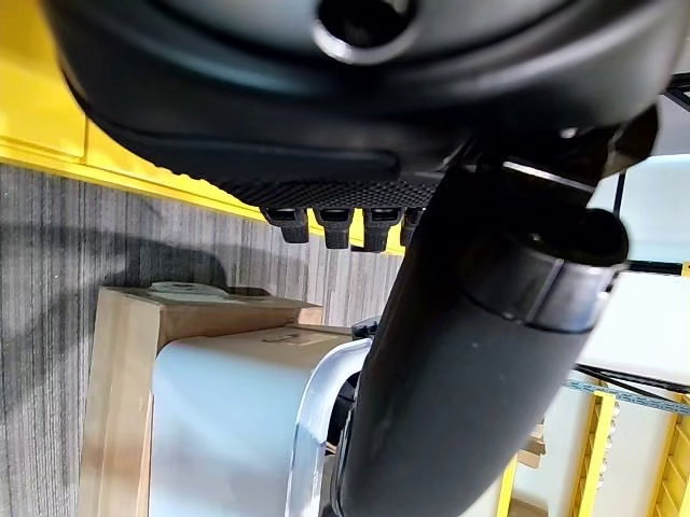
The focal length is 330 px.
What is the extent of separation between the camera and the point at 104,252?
1.767ft

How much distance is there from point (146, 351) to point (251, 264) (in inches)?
13.52

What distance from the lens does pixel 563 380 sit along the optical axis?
73 millimetres

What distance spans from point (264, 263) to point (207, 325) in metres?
0.333

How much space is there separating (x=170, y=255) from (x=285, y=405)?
0.464 meters

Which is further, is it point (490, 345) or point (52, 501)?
point (52, 501)

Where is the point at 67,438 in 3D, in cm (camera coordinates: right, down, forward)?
(-47.2, 27.2, 52.0)

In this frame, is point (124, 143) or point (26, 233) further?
point (26, 233)

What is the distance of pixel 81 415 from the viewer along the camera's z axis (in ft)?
1.750

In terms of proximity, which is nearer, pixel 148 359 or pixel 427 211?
pixel 427 211

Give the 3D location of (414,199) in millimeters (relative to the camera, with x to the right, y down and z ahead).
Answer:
(14, -18, 83)

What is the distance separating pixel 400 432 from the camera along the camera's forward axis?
7.9 centimetres

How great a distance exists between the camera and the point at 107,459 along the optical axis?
539 mm

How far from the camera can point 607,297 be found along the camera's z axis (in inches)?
2.39

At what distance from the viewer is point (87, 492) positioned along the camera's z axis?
546 millimetres

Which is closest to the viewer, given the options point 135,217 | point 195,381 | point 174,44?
point 174,44

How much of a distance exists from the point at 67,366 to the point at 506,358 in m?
0.675

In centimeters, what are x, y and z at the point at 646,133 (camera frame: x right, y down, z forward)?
(5.5, -2.6, 6.2)

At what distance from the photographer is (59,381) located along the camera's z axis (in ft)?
1.656

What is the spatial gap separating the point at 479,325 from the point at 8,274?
63.3cm

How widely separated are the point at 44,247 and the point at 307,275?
596 millimetres

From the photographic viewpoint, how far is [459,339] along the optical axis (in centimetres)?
6.6

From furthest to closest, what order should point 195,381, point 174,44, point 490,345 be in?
point 195,381, point 490,345, point 174,44
